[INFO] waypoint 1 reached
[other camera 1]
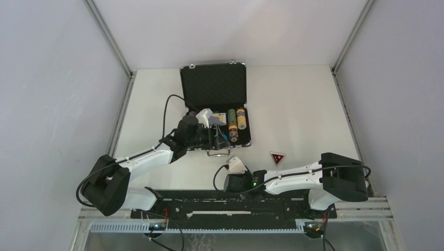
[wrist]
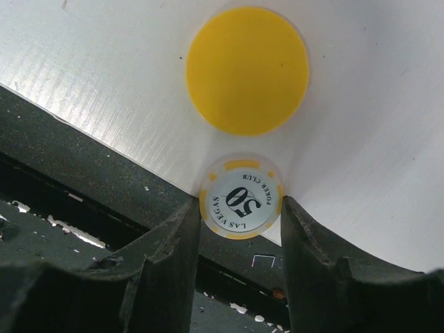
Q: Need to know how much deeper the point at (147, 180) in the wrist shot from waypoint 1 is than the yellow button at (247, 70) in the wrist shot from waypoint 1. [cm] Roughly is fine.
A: 4
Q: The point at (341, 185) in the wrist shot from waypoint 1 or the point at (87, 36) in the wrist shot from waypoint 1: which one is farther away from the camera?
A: point at (341, 185) in the wrist shot from waypoint 1
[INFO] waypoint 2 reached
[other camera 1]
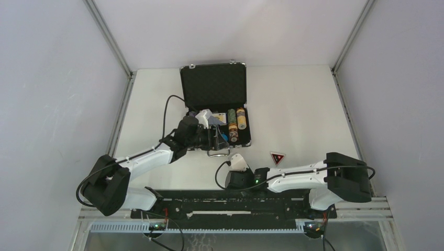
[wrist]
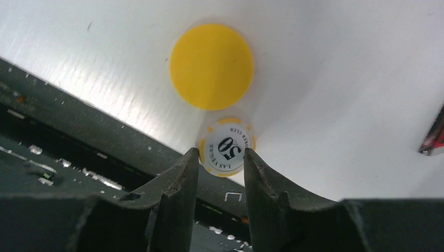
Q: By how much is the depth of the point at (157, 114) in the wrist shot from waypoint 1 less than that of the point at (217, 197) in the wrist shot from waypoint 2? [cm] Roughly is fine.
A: 6
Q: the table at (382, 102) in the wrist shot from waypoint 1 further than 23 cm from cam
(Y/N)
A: N
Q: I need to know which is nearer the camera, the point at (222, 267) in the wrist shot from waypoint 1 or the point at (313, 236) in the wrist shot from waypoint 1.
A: point at (313, 236) in the wrist shot from waypoint 1
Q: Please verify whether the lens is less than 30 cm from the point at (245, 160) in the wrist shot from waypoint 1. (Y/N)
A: Y
